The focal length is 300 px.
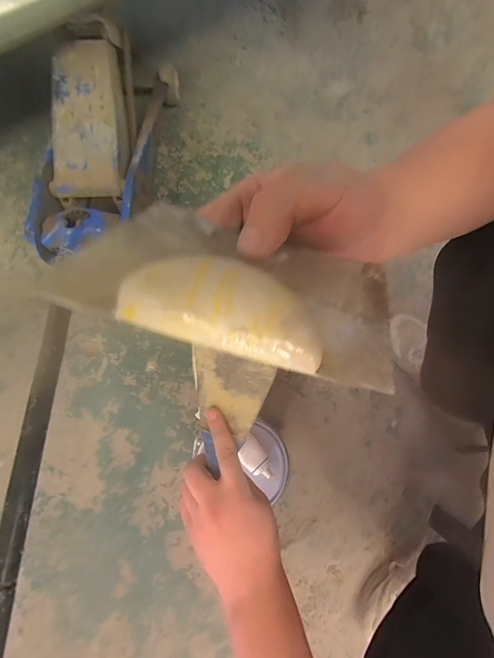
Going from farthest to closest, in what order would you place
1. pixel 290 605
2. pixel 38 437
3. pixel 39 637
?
1. pixel 39 637
2. pixel 38 437
3. pixel 290 605

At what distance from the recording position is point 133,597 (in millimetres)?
576

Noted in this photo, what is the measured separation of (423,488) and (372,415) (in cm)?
17.5

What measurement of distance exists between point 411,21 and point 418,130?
0.43 metres

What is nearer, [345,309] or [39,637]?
[345,309]

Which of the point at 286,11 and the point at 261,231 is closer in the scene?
the point at 261,231

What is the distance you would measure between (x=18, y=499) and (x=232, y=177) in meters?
0.79

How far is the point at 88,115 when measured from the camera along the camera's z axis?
0.59 m

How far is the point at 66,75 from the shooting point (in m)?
0.58

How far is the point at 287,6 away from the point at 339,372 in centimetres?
136.9

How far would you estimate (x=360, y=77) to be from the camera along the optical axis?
2.901 ft

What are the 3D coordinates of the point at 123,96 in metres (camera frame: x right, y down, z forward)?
(-0.265, -0.498, 0.633)

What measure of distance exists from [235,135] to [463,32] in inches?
32.32

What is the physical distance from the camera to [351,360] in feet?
0.39

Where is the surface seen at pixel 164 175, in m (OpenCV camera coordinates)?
(-0.216, -0.400, 0.772)

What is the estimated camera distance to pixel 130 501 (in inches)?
24.05

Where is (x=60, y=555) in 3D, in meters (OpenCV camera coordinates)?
(-0.373, 0.455, 0.594)

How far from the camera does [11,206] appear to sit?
75.1 centimetres

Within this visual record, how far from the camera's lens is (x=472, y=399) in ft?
1.71

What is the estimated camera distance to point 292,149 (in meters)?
0.83

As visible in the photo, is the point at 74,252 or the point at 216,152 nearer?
the point at 74,252

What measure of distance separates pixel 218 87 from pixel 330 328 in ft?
3.40

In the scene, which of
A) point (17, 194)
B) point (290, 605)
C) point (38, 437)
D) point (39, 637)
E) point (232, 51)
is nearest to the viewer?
point (290, 605)
